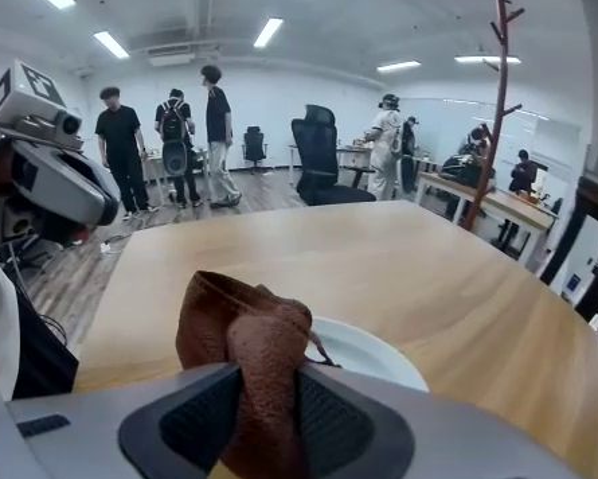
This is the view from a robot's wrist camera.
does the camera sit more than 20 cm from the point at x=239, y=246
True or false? true
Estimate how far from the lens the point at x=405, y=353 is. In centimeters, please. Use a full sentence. Looking through the camera, the point at x=405, y=353 is about 17.4 cm away.
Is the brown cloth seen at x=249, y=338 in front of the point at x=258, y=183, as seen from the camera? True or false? true
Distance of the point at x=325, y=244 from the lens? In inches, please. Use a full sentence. The distance from the camera to the point at x=325, y=244 is 14.1 in.
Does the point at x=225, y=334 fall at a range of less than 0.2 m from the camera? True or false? true
